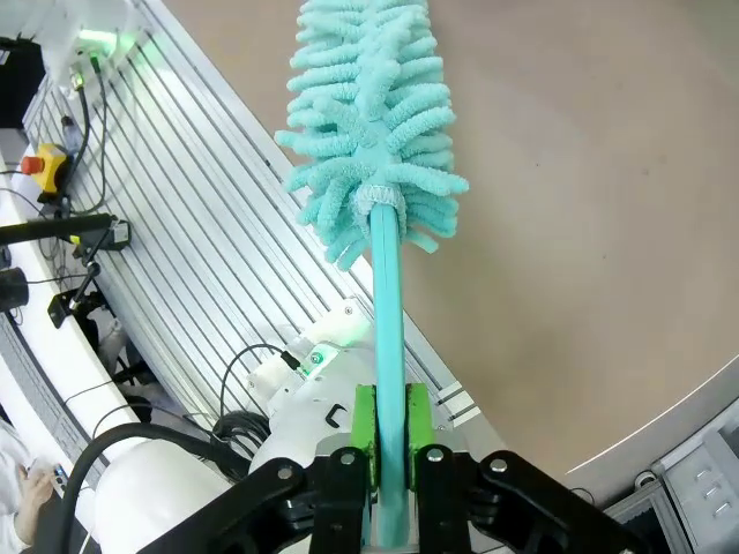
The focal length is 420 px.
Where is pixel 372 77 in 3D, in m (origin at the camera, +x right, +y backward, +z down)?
(0.006, -0.150, -0.082)

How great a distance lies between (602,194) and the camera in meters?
0.314

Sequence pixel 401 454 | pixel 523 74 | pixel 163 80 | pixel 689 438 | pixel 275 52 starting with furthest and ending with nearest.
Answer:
pixel 689 438 → pixel 163 80 → pixel 275 52 → pixel 523 74 → pixel 401 454

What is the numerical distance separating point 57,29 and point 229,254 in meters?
0.498

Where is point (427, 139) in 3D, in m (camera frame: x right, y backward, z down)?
(0.027, -0.153, -0.057)

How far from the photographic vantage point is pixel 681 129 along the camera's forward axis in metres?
0.268

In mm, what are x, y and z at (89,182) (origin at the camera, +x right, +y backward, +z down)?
(-521, -690, -206)

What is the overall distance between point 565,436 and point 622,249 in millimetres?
195

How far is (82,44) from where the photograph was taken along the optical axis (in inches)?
20.46

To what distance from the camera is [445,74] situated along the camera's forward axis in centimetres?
34.1

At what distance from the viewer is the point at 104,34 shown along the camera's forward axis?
54.5 cm

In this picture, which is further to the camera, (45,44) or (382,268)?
(45,44)

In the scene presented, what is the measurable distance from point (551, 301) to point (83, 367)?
0.745 meters

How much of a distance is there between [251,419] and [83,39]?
709 mm

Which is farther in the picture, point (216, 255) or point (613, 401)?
point (216, 255)

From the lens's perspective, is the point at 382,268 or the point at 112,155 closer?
the point at 382,268

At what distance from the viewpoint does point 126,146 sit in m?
0.649

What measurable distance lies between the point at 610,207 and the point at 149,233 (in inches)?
27.07

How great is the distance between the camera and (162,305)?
709mm

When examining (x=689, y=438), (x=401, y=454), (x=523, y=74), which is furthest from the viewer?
(x=689, y=438)

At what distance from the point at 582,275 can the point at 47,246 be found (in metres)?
0.860

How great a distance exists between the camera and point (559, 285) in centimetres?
34.7

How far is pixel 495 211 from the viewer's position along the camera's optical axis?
354 mm
